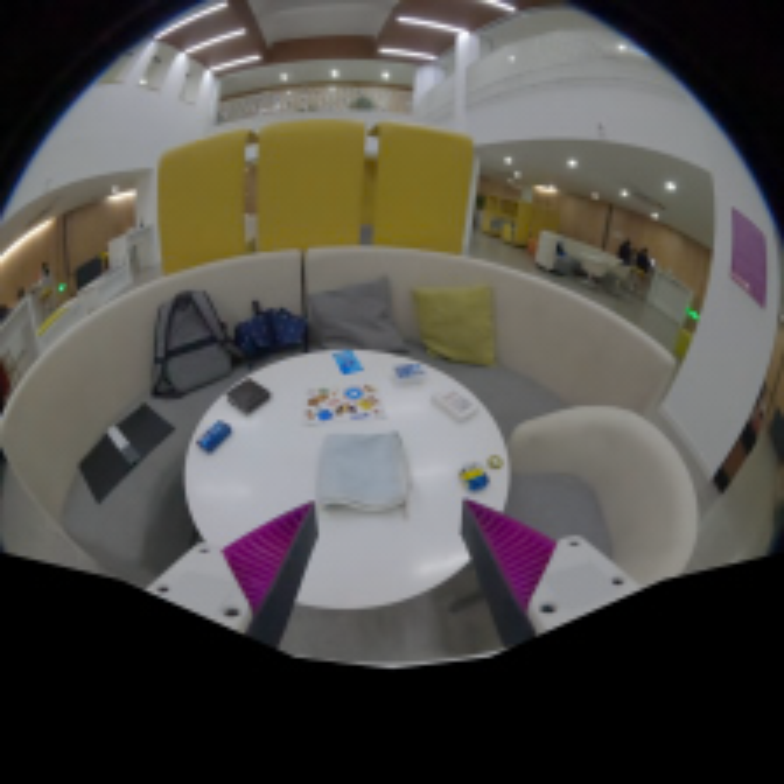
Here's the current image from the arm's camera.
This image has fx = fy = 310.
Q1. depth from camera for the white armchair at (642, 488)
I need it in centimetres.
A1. 68.5 centimetres.

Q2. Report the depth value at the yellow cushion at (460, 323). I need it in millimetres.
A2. 1473 millimetres.

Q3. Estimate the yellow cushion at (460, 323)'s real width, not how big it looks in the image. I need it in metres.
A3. 0.358 metres.

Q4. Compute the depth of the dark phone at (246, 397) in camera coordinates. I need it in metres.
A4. 0.795 metres.

